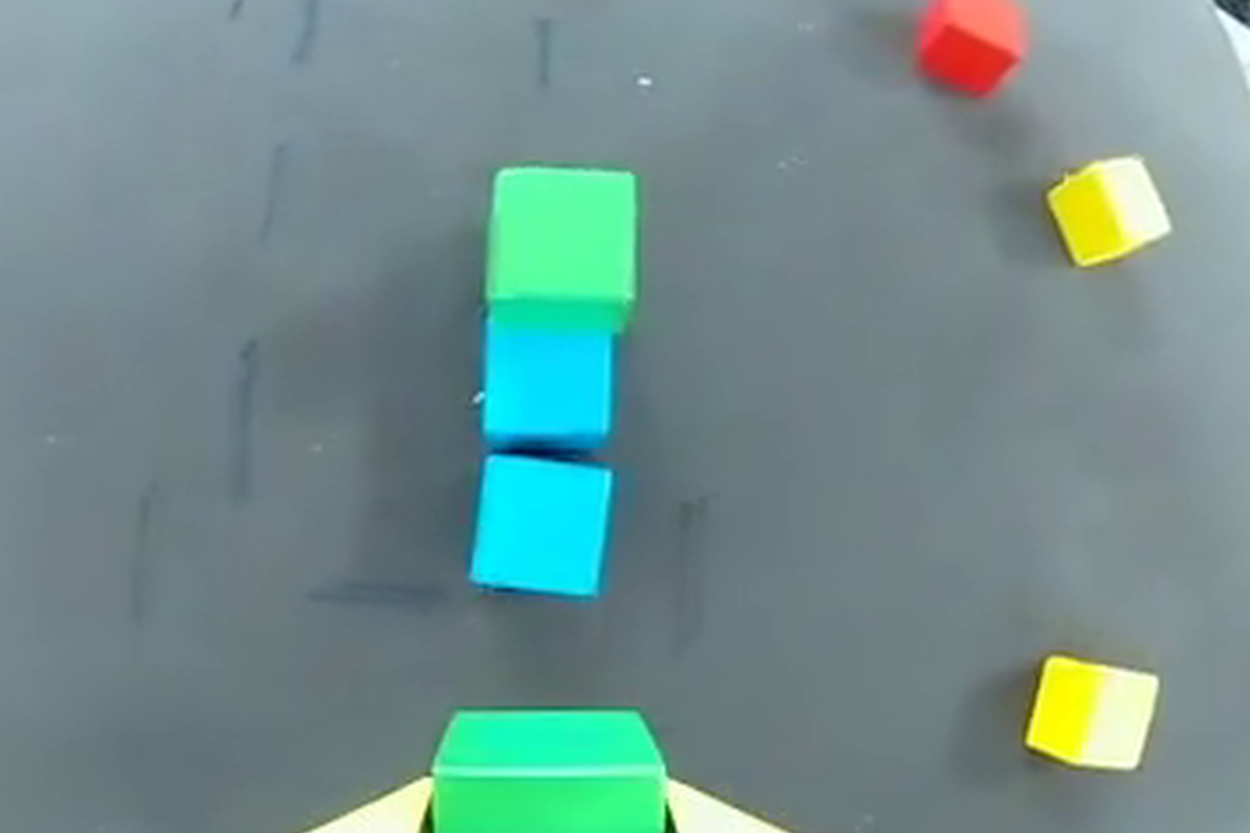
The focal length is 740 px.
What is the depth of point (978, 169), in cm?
20.8
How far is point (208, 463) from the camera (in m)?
0.20
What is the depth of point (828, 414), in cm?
20.5
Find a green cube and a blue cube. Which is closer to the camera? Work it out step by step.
Green cube: pixel (565, 225), depth ≈ 14.8 cm
Blue cube: pixel (540, 512), depth ≈ 17.5 cm
Compare the depths: 14.8 < 17.5
Closer to the camera: green cube
